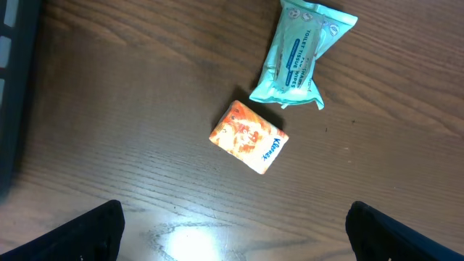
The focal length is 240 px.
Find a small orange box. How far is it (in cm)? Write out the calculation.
Position in the image: (245, 135)
Opposite edges: (221, 119), (276, 156)
Apparent size = sqrt((276 - 221)^2 + (156 - 119)^2) = 66 px
Real size ≈ 7.3 cm
Distance = focal length * real size / apparent size = 240 * 7.3 / 66 = 26.5 cm
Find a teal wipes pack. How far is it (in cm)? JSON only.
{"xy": [313, 25], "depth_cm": 24.2}
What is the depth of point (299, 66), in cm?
24.3
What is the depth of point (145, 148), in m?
0.275
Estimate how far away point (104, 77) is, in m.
0.263
